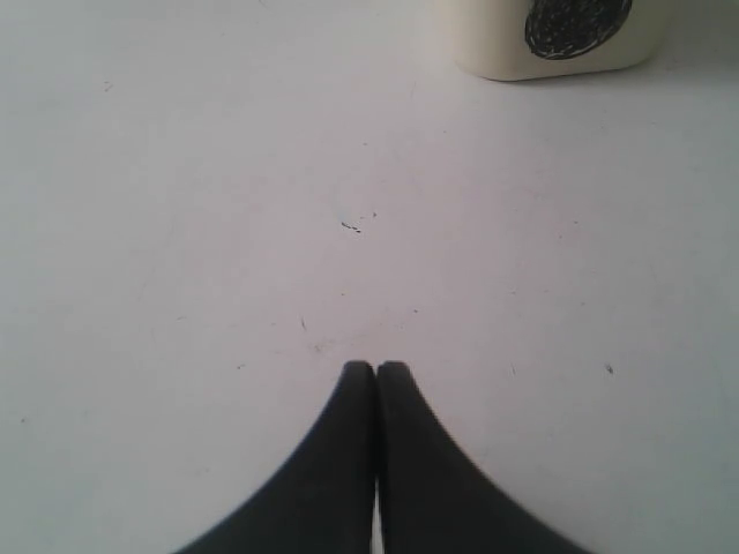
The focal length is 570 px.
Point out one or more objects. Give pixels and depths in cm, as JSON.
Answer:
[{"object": "circle bin", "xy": [554, 35], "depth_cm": 42.0}]

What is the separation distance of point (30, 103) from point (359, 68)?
0.270 metres

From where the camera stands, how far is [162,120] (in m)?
0.443

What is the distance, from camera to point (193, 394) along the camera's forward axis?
10.50 inches

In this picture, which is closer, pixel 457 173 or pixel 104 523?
pixel 104 523

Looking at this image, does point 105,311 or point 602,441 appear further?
point 105,311

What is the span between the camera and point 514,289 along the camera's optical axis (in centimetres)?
30.5

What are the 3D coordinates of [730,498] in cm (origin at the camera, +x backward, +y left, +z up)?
(-22.6, -14.3, -9.7)

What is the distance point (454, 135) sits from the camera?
0.408m

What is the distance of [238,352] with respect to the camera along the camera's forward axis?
0.932 ft

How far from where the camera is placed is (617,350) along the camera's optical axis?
0.273 meters

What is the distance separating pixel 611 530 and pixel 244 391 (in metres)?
0.163

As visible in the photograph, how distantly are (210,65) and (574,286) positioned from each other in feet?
1.177

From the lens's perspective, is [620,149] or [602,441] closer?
[602,441]

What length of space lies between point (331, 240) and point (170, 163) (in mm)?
146

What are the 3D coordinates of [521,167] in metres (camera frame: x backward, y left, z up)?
(-0.378, -0.102, 0.055)

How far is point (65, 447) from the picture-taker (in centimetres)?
25.2

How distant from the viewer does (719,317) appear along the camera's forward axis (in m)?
0.285
